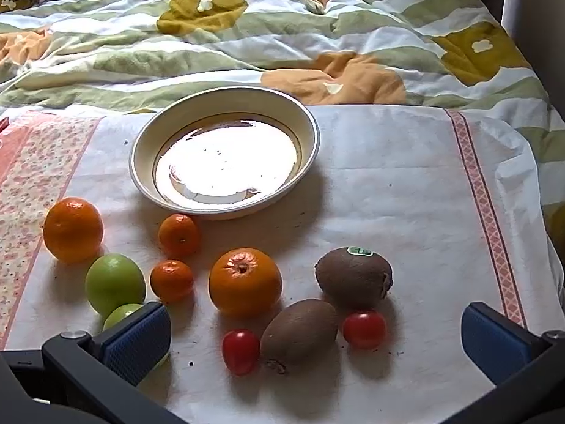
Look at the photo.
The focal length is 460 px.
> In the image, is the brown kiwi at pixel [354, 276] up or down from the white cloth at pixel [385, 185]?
down
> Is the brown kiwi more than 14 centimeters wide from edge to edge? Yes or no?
no
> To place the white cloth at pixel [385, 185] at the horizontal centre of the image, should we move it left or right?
left
